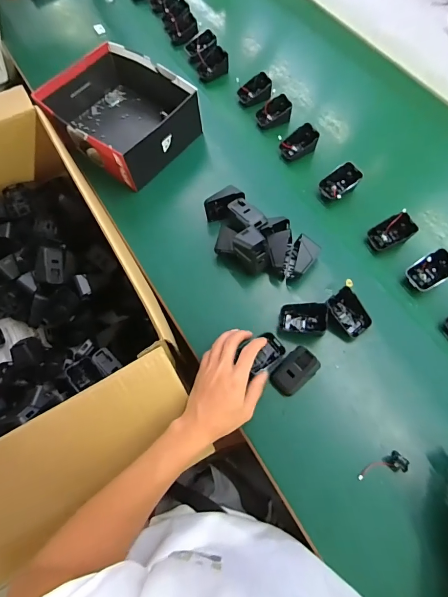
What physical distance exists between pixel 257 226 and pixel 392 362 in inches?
11.07

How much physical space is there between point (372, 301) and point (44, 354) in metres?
0.582

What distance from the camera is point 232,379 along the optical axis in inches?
17.54

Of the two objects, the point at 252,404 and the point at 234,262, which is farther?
the point at 234,262

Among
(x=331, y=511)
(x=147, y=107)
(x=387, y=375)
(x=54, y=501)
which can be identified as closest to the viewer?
(x=54, y=501)

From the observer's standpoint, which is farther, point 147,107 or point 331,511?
point 147,107

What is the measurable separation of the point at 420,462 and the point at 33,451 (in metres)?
0.463

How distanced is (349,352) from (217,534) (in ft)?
0.978

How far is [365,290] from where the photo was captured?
551 mm

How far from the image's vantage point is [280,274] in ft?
1.798

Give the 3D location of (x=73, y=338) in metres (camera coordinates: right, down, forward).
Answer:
(-0.287, 0.077, 0.669)

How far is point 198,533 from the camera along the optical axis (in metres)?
0.442

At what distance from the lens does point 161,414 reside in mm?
452

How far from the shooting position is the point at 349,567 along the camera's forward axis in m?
0.401

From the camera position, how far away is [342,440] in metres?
0.463

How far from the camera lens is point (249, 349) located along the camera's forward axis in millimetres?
467

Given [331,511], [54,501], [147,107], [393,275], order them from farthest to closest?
[147,107] > [393,275] > [331,511] > [54,501]

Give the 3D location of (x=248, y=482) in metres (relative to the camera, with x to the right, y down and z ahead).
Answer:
(0.039, 0.289, 0.550)

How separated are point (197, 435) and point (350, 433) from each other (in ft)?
0.672

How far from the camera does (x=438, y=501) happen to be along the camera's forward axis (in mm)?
417

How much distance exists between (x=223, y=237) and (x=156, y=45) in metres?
0.604

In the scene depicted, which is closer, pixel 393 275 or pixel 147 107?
pixel 393 275

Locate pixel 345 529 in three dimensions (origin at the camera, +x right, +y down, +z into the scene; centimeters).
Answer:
(14.5, 27.7, 42.0)
